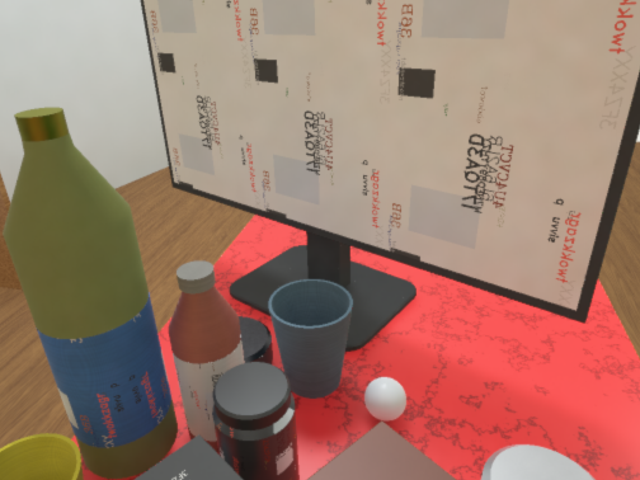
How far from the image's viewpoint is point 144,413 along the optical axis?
0.402m

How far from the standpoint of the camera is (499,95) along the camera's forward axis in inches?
16.64

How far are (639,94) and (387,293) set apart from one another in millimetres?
364

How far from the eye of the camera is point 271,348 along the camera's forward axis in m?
0.532

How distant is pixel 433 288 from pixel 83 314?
0.468m

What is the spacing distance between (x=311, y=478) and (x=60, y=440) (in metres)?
0.246

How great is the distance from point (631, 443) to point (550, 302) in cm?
13.8

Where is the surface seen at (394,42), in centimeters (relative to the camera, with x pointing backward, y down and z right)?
(-46.1, -18.8, 7.0)

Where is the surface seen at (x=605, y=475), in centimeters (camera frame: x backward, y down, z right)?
(-42.1, 19.8, 23.9)

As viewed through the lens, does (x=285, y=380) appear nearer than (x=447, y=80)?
Yes

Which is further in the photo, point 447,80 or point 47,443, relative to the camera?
point 447,80

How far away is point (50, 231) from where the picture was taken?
31.0cm

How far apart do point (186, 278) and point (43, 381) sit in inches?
71.48

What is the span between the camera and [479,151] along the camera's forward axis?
1.485ft

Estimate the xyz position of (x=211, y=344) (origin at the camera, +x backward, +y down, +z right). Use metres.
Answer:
(-0.387, 0.085, -0.088)

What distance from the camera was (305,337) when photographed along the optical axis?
448mm

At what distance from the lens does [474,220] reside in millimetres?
483

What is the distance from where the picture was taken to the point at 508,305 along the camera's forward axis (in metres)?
0.638

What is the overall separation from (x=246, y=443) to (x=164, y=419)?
0.399 ft

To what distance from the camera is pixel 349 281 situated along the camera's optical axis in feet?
2.196
